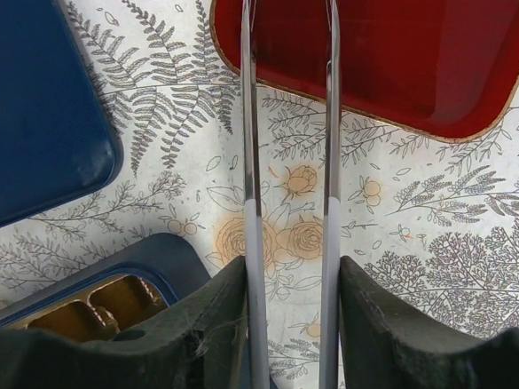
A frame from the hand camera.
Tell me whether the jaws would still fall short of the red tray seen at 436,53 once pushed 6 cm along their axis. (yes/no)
Yes.
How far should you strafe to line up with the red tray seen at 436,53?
8.2 cm to the right.
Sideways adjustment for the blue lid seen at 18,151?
17.2 cm to the left.
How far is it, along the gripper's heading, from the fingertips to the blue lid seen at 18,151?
10.1 cm.
